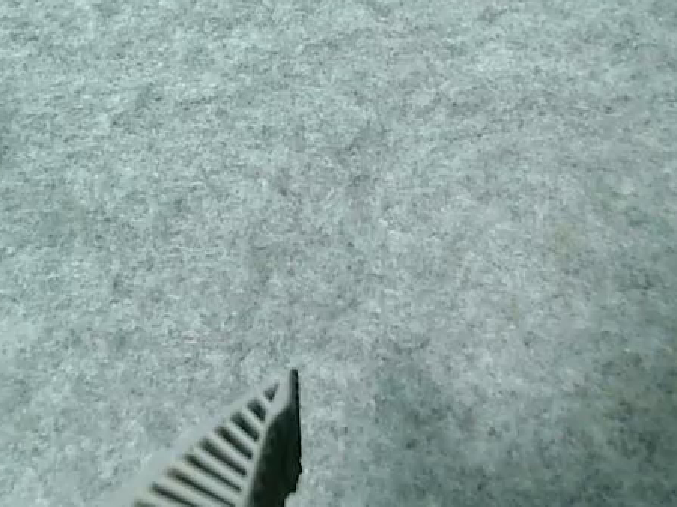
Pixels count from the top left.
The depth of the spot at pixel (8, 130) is 8.9 inches.
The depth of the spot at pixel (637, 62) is 8.2 inches.
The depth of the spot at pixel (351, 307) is 7.2 inches.
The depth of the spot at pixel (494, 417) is 6.5 inches.
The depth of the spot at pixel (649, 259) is 7.0 inches.
